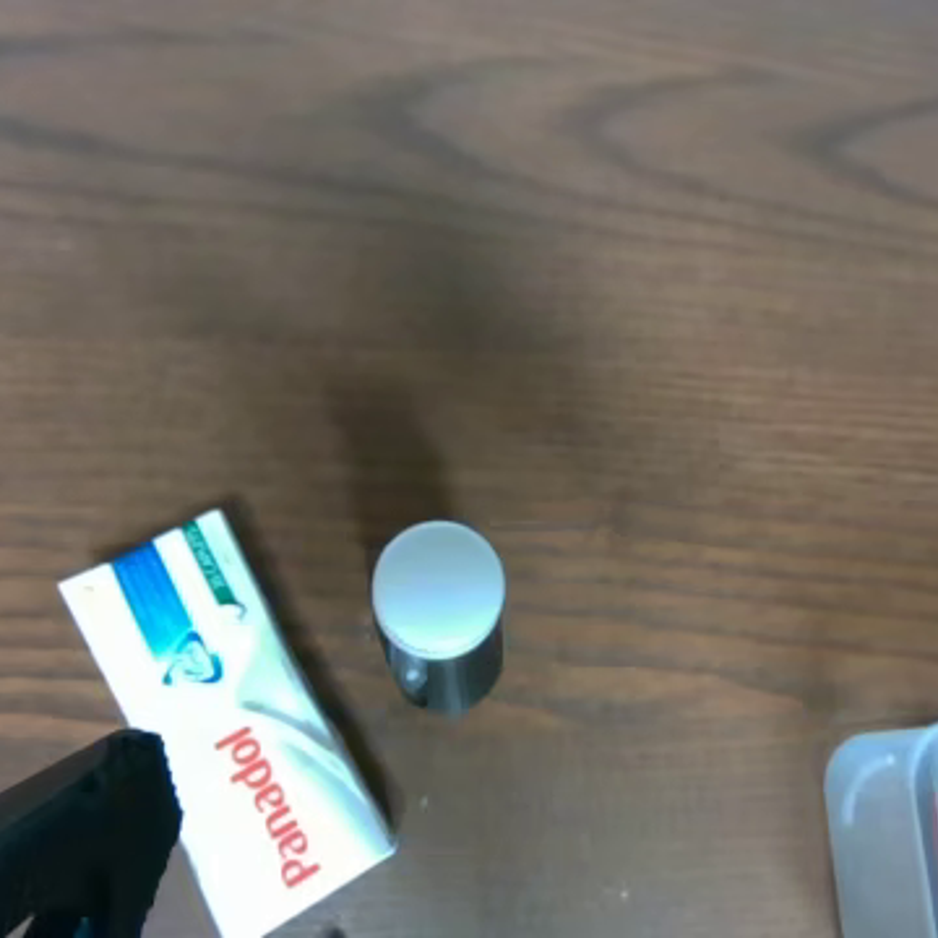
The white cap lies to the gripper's left.
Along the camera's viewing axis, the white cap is 18.7 cm out.
